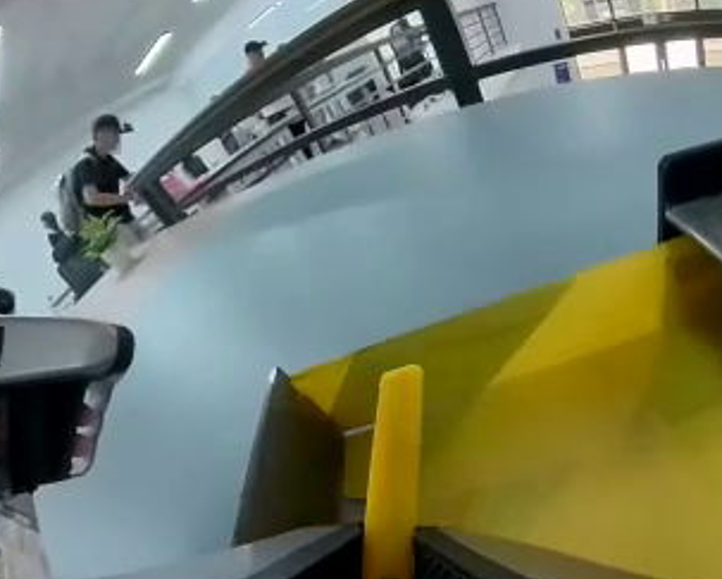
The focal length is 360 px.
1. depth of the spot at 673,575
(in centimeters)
6.1 cm
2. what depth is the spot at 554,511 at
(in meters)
0.094 m
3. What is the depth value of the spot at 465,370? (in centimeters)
13.6 cm
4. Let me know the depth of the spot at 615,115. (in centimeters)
33.0 cm
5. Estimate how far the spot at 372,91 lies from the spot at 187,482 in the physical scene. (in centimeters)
390.8 cm
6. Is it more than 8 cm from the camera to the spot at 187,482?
yes
